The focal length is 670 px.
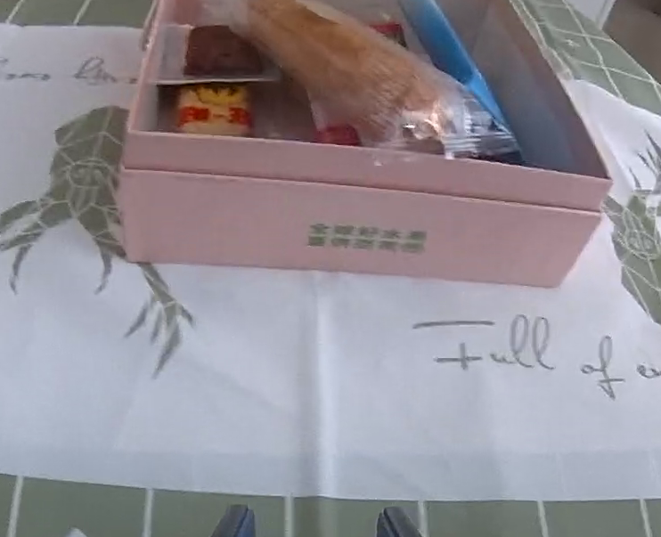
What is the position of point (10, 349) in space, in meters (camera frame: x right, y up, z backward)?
(-0.125, -0.029, -0.239)

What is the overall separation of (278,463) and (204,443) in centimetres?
2.7

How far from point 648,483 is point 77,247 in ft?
0.872

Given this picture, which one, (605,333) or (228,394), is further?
(605,333)

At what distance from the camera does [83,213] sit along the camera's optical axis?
29.0cm

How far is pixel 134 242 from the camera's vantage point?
26.8cm

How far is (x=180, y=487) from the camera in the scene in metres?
0.217

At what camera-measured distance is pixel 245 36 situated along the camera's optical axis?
0.331 meters

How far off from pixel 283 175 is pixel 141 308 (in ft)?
0.257

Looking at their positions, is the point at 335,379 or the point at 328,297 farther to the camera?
the point at 328,297

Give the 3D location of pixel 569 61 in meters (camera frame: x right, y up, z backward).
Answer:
(0.181, 0.163, -0.473)

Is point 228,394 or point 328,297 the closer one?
point 228,394

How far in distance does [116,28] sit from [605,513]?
1.273 feet

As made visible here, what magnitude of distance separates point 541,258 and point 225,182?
144 millimetres

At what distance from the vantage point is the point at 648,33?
8.204 ft

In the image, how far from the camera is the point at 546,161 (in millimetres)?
325

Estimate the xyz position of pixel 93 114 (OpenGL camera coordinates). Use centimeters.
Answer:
(-12.5, 8.6, -33.8)

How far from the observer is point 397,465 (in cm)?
23.8

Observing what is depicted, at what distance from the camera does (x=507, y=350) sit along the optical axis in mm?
281

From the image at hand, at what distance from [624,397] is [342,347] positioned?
131 millimetres

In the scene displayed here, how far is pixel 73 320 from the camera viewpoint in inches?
9.95

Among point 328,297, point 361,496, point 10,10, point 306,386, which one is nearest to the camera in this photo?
point 361,496

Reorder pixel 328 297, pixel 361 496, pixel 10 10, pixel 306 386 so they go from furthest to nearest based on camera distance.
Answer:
pixel 10 10
pixel 328 297
pixel 306 386
pixel 361 496
